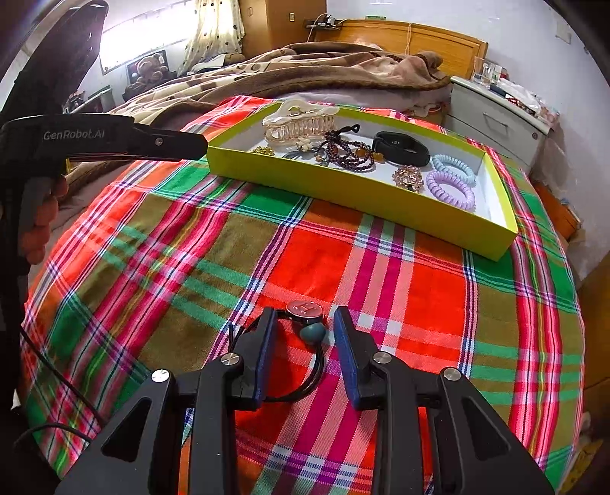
Measured from the camera, the plaid cloth at (381, 297) is one hundred thirty-two millimetres away.
Measured from the camera, pixel (183, 379) is sixty-nine millimetres away.
Measured from the camera, pixel (367, 146) is two hundred seventeen millimetres away.
Measured from the camera, pixel (173, 227) is one hundred seventy-three millimetres away.
Measured from the camera, pixel (296, 139) is two hundred thirty-five millimetres away.
Measured from the camera, pixel (386, 130) is two hundred forty-two millimetres away.
The distance from the plaid cloth at (381, 297) to pixel (314, 226) is sixty-nine millimetres.
